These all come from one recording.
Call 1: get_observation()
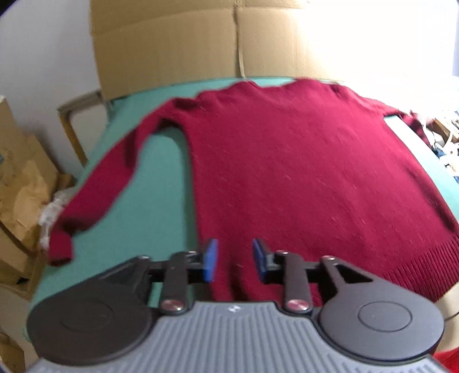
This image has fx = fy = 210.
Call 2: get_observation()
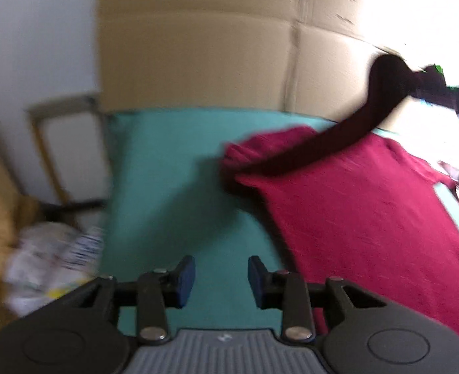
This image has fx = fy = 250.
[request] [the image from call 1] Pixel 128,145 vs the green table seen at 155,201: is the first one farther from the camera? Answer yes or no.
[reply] yes
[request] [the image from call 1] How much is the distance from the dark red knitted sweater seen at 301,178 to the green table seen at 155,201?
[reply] about 19.6 centimetres
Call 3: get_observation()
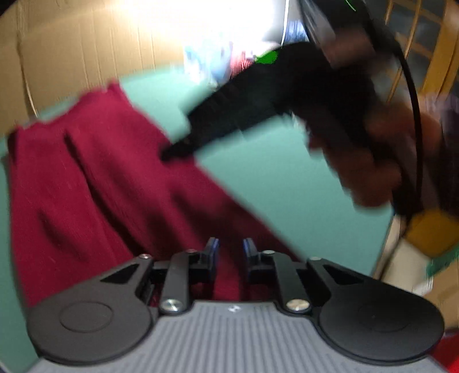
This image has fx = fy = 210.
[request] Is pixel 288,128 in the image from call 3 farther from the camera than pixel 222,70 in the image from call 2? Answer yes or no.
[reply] no
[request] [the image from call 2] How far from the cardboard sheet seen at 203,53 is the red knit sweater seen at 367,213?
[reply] about 45.5 centimetres
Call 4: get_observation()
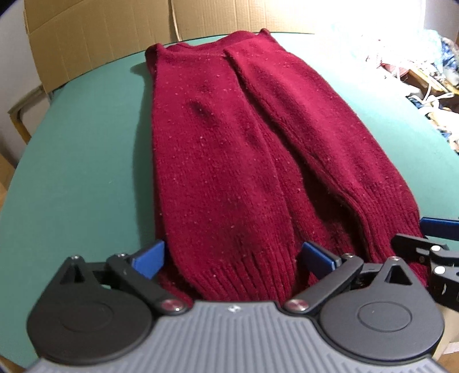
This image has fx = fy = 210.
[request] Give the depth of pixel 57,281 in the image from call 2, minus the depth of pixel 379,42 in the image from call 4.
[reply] -17.0 centimetres
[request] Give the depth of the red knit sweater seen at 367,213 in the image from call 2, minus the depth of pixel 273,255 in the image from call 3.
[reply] 27.4 centimetres
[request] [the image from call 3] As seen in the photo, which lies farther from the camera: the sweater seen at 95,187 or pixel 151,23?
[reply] pixel 151,23
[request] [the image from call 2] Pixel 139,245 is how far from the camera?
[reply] about 29.1 centimetres
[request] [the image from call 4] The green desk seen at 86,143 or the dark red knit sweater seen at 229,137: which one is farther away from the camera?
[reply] the green desk
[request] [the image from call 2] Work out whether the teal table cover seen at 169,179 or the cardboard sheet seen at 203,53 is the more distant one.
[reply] the cardboard sheet
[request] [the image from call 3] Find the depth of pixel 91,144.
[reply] about 22.8 centimetres
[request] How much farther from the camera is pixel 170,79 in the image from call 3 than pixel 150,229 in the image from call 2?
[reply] 16.6 centimetres
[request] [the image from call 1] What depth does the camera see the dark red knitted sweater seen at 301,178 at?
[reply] about 28.3 centimetres
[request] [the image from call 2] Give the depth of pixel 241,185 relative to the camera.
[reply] about 37.8 centimetres
